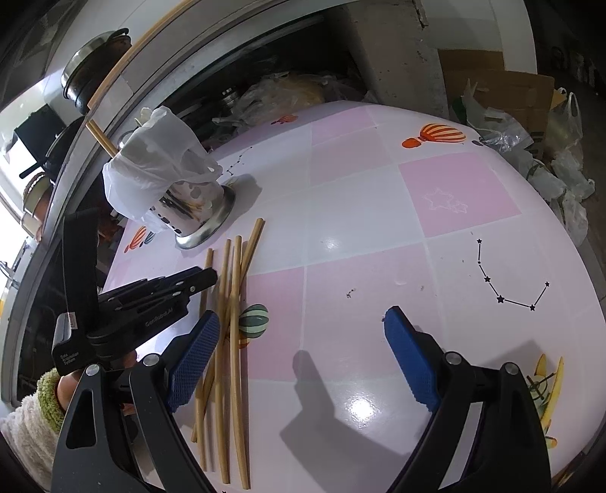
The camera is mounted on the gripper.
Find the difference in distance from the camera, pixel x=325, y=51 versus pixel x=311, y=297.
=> 37.9cm
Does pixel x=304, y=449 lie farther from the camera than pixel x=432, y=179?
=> no
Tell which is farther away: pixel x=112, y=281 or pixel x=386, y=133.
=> pixel x=112, y=281
